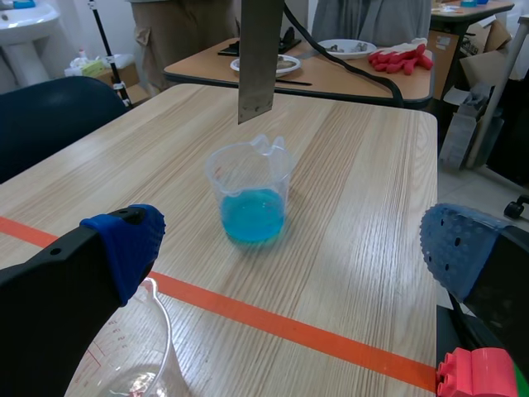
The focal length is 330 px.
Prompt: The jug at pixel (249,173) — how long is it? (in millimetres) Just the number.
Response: 113

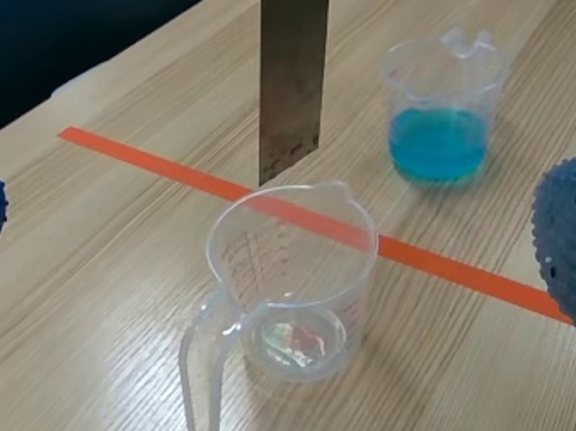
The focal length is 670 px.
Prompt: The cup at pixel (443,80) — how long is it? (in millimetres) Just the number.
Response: 121

